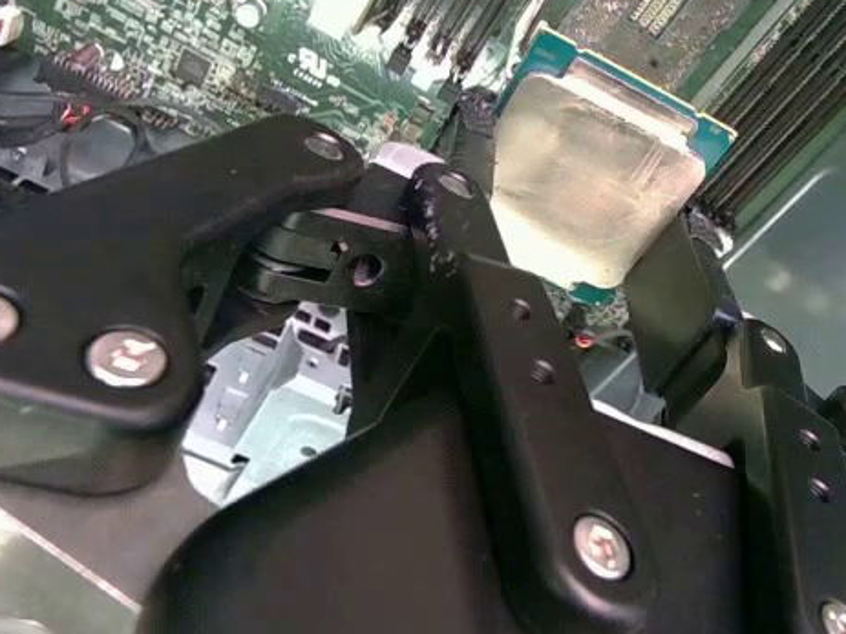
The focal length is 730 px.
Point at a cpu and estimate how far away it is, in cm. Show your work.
Location: (594, 167)
Edges: (496, 126), (669, 220)
Apparent size = √((669 - 496)² + (220 - 126)²) = 197 px
Physical size ≈ 4.1 cm
Distance = focal length × physical size / apparent size = 730 × 4.1 / 197 = 15.2 cm
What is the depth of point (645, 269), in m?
0.15
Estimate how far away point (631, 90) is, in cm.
13.9
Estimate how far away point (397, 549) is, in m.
0.06
